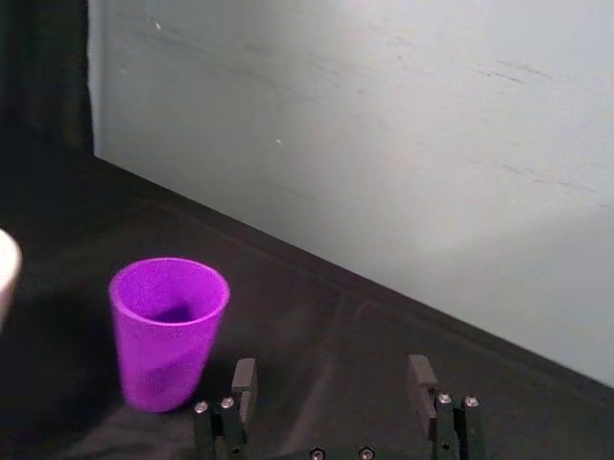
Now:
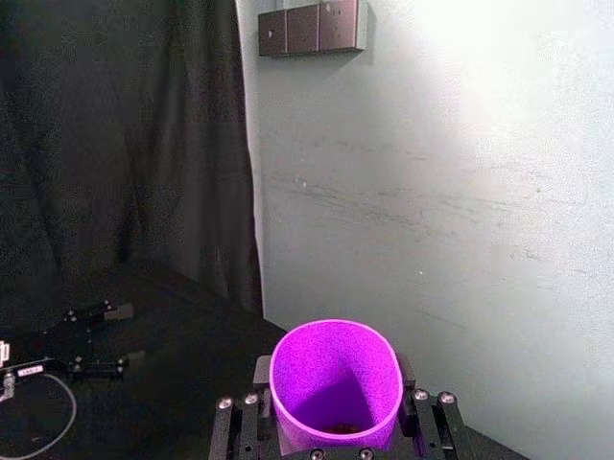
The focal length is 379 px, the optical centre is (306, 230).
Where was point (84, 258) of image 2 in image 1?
out of view
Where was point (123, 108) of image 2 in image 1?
out of view
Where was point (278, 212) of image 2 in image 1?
[122, 60]
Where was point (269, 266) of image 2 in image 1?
[105, 131]
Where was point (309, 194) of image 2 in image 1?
[163, 40]
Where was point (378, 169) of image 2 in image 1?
[247, 16]
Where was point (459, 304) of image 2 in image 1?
[311, 175]
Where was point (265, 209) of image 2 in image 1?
[104, 55]
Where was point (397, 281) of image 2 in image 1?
[253, 150]
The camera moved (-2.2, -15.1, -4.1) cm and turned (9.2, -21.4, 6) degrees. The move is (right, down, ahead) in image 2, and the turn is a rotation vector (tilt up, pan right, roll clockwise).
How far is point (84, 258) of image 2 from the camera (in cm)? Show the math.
In image 1: out of view, so can't triangulate
Depth by eye ≈ 85.0 cm
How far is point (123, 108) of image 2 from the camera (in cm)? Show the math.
In image 1: out of view, so can't triangulate
Depth by eye ≈ 82.2 cm
